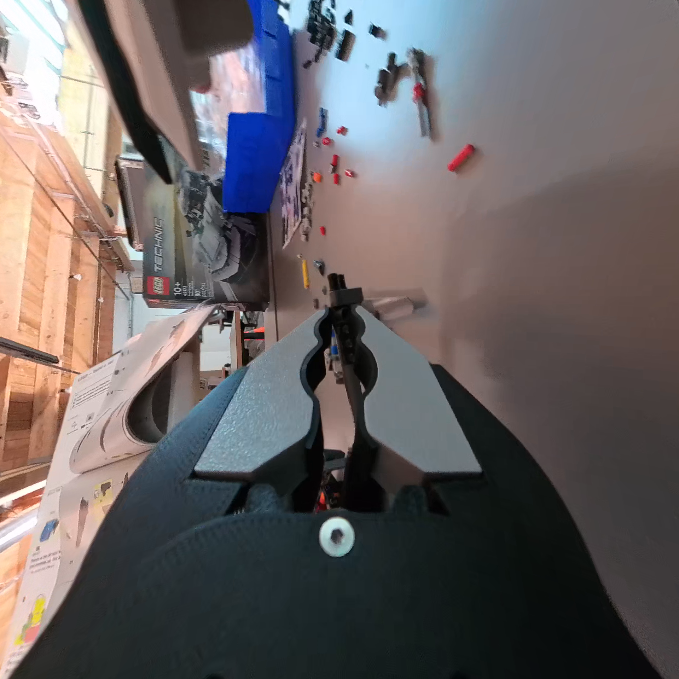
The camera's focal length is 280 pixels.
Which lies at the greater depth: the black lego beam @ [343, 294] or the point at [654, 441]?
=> the black lego beam @ [343, 294]
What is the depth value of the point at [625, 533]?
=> about 9.7 cm
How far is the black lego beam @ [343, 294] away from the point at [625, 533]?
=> about 13.6 cm
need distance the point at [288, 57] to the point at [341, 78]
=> about 26.1 cm
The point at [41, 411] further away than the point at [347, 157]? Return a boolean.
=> true
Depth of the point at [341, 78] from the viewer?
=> about 30.1 cm
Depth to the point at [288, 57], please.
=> about 46.4 cm
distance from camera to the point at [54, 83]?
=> about 438.8 cm
